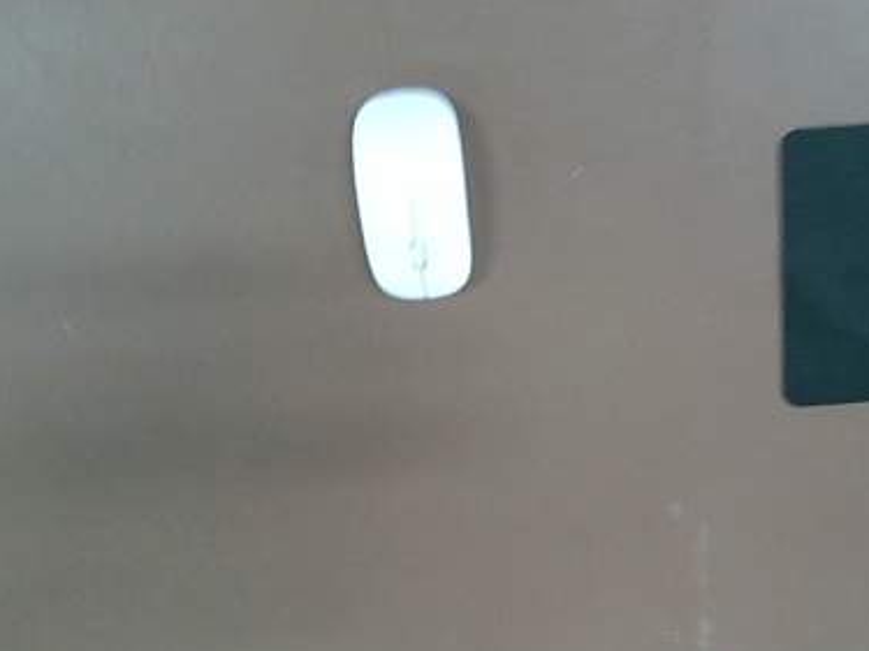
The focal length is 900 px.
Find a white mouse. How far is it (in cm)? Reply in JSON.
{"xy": [406, 128], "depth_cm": 48.5}
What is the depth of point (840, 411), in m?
0.543
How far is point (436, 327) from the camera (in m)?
0.525
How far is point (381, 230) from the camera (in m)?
0.500
